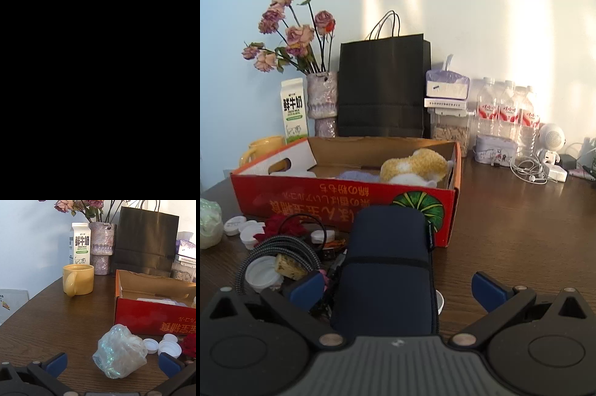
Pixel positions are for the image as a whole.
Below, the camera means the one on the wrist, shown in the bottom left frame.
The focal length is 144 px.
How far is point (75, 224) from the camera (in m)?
0.47
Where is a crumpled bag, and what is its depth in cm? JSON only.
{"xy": [120, 356], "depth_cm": 15.3}
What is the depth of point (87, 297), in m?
0.40
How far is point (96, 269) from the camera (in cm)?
61.1
